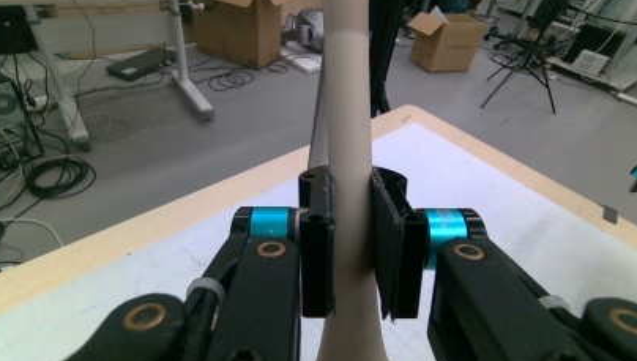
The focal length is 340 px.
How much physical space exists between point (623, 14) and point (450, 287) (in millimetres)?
4204

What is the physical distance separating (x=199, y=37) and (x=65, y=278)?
2.246 meters

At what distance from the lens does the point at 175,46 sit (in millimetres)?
1744

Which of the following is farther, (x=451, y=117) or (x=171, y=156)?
(x=451, y=117)

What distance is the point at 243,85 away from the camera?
81.53 inches

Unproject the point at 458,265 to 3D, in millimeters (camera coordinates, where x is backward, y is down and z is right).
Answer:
(-66, 16, 27)

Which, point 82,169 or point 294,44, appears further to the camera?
point 294,44

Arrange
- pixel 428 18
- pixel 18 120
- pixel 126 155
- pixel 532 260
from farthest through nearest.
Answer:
pixel 428 18 → pixel 126 155 → pixel 18 120 → pixel 532 260

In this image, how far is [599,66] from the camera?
296.6 cm

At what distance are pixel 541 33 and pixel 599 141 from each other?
3.658ft

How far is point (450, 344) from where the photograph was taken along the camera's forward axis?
0.228ft

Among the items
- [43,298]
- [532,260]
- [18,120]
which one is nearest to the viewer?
[43,298]

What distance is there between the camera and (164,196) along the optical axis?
4.351 ft

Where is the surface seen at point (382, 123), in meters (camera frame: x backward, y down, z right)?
(-0.739, -0.123, 0.138)

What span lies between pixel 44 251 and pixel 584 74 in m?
3.991

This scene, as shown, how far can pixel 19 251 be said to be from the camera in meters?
1.058

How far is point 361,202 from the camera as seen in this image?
98mm

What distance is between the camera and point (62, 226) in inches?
45.35

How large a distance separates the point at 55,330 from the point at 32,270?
0.318 feet

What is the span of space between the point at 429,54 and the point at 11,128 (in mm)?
2586

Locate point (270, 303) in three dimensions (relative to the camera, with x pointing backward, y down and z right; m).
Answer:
(-0.055, 0.020, -0.008)

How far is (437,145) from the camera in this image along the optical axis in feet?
2.252

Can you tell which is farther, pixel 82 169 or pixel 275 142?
pixel 275 142
